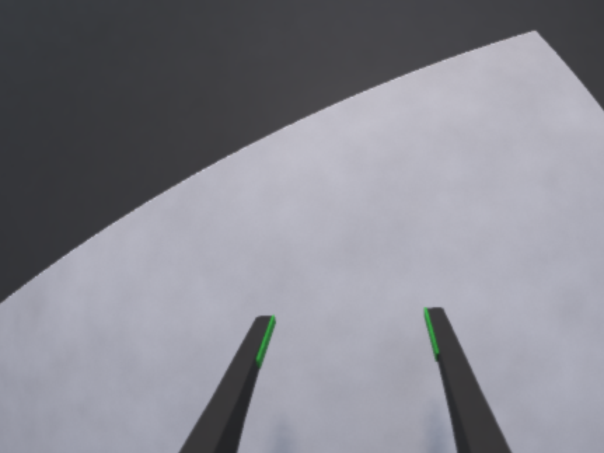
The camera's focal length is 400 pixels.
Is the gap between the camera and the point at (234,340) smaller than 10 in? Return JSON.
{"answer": true}
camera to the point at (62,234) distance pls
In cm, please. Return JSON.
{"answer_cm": 126.2}
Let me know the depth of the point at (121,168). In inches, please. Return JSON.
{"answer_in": 50.5}
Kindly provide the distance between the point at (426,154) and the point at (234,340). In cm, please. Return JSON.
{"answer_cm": 13.7}
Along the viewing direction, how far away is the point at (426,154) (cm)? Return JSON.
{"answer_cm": 20.2}
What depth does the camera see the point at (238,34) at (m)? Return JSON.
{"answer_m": 1.371}
